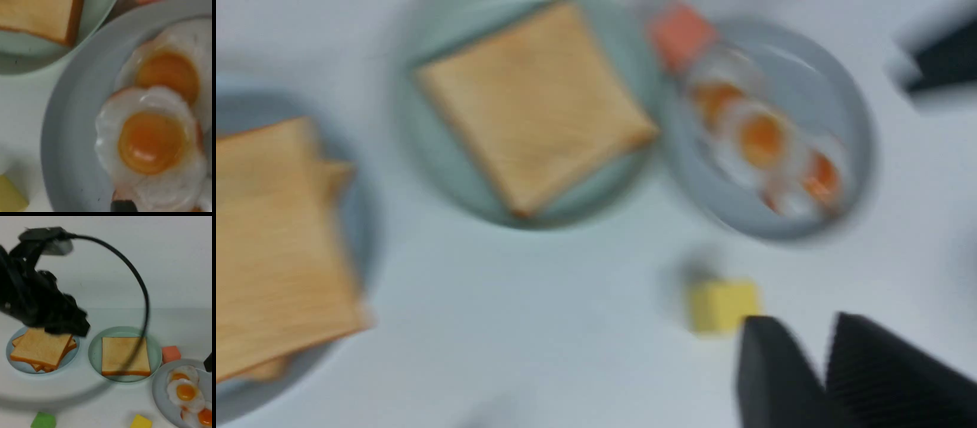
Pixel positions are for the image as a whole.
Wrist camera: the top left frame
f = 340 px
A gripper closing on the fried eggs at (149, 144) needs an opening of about 68 mm.
